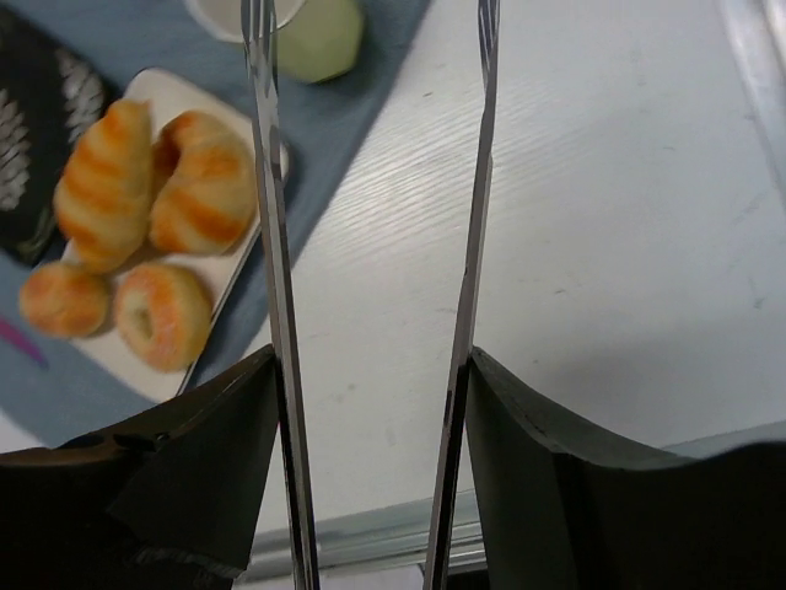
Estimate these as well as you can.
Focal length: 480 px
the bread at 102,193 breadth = 0.065 m
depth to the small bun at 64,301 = 0.396 m
